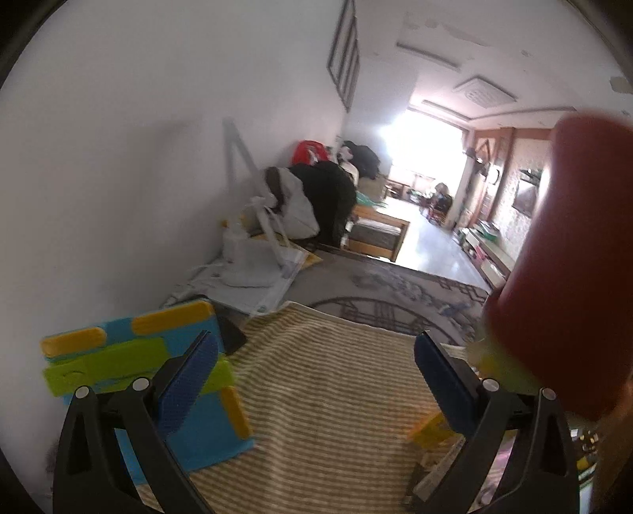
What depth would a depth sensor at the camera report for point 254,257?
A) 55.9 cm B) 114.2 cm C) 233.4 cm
A
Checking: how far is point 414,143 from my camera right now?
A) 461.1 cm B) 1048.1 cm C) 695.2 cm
A
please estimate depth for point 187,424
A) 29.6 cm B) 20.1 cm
B
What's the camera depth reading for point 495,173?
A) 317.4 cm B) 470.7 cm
A
